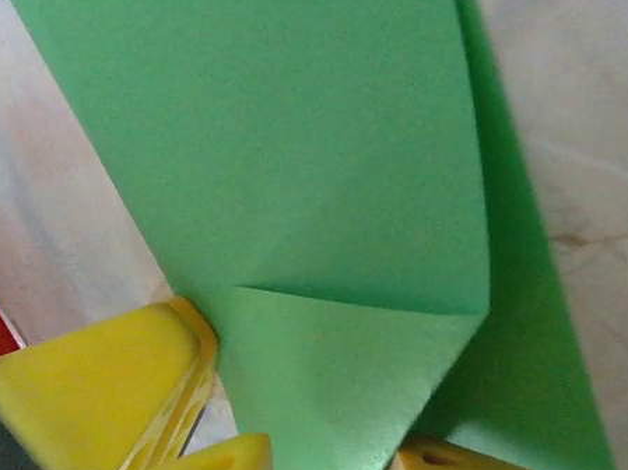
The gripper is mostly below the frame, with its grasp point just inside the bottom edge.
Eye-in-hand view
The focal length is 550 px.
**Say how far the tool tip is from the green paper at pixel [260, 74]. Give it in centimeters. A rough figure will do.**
6 centimeters

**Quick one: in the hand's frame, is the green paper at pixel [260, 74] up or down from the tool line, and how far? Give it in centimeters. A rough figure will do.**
6 centimeters up

